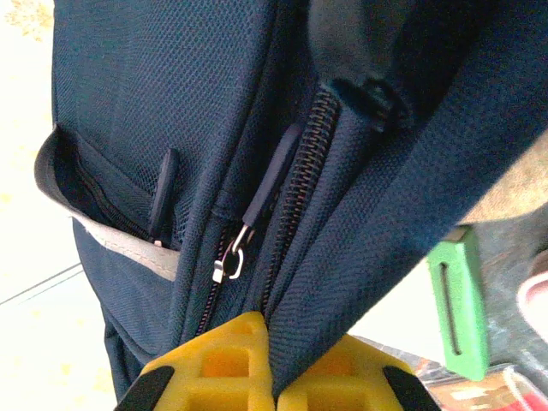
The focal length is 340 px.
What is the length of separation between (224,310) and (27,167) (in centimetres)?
59.2

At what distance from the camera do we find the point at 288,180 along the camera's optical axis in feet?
0.27

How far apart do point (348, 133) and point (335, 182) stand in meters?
0.01

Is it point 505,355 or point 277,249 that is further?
point 505,355

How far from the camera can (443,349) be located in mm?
199

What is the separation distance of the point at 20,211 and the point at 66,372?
0.35 metres

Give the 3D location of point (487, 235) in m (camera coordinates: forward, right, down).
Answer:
(0.163, 0.103, 0.016)

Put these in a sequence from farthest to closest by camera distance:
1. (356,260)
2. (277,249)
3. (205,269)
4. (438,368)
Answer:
1. (438,368)
2. (205,269)
3. (277,249)
4. (356,260)

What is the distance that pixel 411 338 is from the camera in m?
0.22

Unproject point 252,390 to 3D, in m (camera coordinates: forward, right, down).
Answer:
(0.057, -0.004, 0.032)

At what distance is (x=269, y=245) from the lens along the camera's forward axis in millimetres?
87

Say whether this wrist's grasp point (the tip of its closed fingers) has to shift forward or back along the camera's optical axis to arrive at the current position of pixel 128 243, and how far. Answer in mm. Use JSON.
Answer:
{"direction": "forward", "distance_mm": 47}

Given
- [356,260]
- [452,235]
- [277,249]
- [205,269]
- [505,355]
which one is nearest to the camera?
[356,260]

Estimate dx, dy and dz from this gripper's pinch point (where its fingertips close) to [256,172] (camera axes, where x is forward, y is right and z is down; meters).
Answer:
(0.003, -0.006, -0.044)

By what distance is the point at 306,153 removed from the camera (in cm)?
7.7

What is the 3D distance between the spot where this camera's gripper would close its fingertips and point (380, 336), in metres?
0.17

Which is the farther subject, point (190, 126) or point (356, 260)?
point (190, 126)

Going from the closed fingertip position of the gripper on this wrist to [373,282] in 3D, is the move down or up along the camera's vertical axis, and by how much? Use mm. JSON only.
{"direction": "up", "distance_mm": 22}

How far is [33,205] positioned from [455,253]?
68.8 cm

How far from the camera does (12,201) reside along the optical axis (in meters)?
0.56

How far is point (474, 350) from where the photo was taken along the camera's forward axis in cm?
18.3

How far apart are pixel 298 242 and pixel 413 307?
15.7 centimetres

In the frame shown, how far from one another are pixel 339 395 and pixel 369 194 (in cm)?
3.6

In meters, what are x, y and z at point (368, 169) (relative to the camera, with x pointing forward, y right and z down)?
(0.065, 0.018, -0.006)

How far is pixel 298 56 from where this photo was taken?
0.289ft

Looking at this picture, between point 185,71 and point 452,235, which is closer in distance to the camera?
point 185,71

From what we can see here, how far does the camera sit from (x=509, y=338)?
182 millimetres
